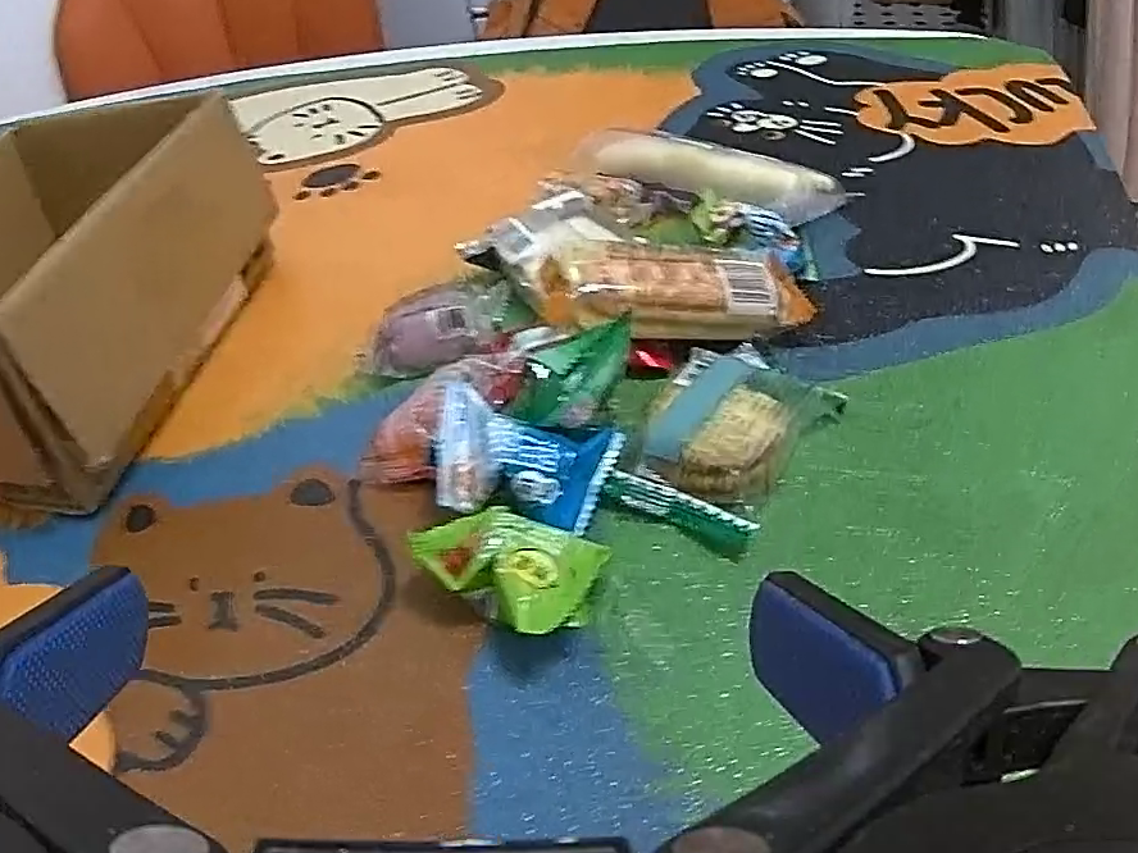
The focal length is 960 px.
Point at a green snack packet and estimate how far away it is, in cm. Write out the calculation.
Pixel: (576, 372)
Edges: (528, 355), (616, 381)
Size in the image = √((616 - 528)² + (381 - 355)²) = 92 px
Actual size ≈ 3.1 cm
Depth = focal length · actual size / size in the image = 960 · 3.1 / 92 = 32.3 cm
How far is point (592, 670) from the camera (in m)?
0.26
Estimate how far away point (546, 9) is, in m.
0.98
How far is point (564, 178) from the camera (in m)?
0.48
